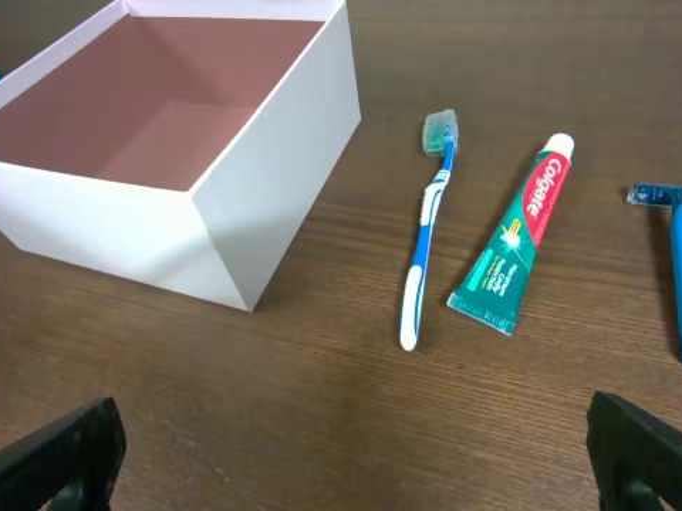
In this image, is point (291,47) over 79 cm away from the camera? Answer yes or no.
no
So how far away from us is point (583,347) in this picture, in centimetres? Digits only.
22.1
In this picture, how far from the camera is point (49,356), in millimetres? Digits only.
265
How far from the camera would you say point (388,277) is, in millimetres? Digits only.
265
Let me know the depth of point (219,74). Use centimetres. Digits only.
38.5
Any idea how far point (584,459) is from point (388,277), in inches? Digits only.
5.0
